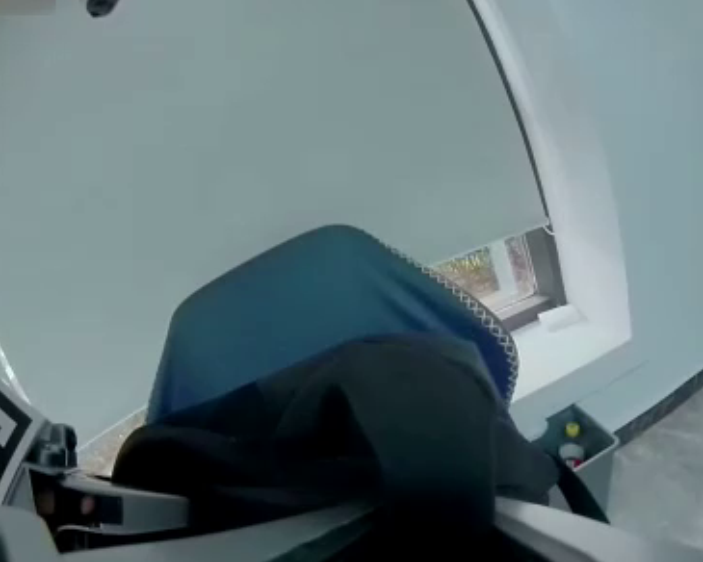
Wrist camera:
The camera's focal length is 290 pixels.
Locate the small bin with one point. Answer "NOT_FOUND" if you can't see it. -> [588, 437]
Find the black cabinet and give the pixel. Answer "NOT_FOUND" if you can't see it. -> NOT_FOUND
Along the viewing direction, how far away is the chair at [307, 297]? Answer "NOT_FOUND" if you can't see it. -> about 321 millimeters
